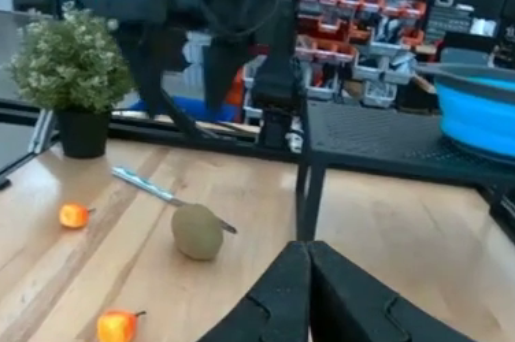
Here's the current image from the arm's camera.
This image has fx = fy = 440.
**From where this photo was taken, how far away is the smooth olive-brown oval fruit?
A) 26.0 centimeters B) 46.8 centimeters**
B)

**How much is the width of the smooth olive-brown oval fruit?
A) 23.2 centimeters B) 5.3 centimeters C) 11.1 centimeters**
B)

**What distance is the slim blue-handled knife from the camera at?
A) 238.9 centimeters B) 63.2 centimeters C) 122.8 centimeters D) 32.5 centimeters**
B)

